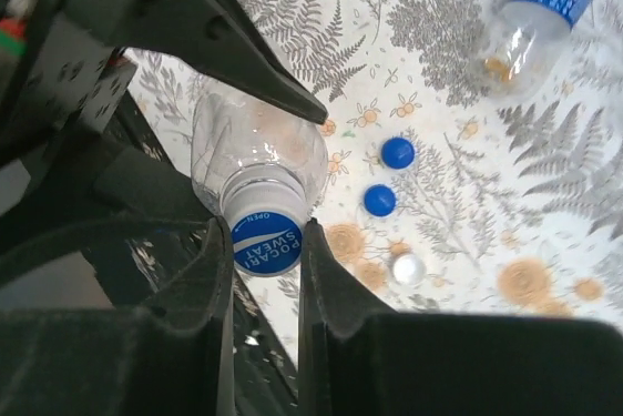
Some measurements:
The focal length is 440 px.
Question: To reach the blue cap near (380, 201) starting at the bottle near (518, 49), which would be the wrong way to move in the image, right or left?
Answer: right

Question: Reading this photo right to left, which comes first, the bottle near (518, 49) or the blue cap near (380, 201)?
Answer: the bottle

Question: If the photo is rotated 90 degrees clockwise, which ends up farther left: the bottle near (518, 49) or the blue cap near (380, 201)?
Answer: the blue cap

